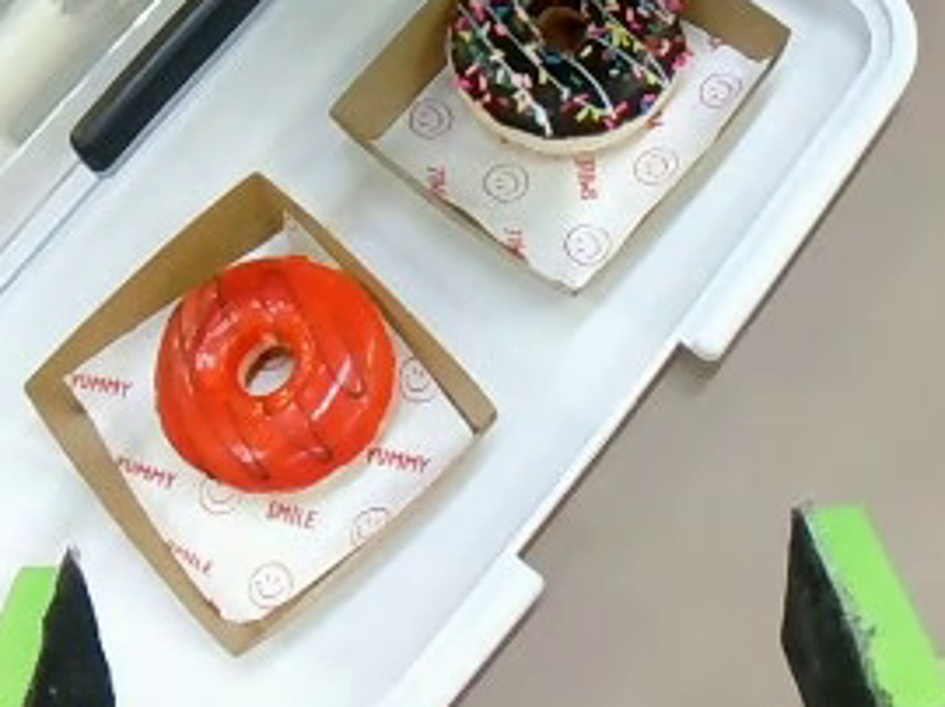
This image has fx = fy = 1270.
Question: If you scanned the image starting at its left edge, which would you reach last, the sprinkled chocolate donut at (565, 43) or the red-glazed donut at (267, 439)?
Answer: The sprinkled chocolate donut.

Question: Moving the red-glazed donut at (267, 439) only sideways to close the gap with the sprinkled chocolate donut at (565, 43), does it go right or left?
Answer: Right.

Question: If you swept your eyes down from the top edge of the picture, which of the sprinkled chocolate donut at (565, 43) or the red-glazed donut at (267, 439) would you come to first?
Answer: The sprinkled chocolate donut.

